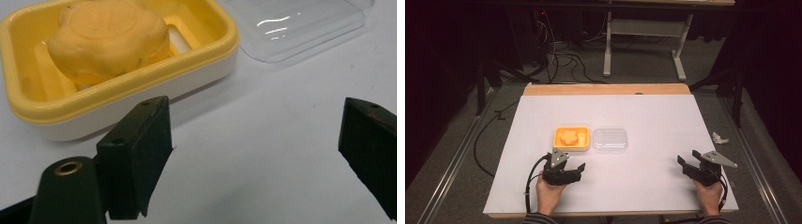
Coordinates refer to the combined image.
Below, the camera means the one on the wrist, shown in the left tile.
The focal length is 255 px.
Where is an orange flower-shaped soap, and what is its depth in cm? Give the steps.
Pixel: (108, 31)
Edges: (50, 56), (160, 16)
Apparent size = √((160 − 50)² + (56 − 16)²) = 117 px
Physical size ≈ 6.2 cm
Distance = focal length × physical size ÷ apparent size = 255 × 6.2 ÷ 117 = 13.5 cm
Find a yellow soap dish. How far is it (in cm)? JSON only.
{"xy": [211, 17], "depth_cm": 17.6}
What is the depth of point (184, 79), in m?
0.149
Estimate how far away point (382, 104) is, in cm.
17.7
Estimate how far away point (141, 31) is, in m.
0.142
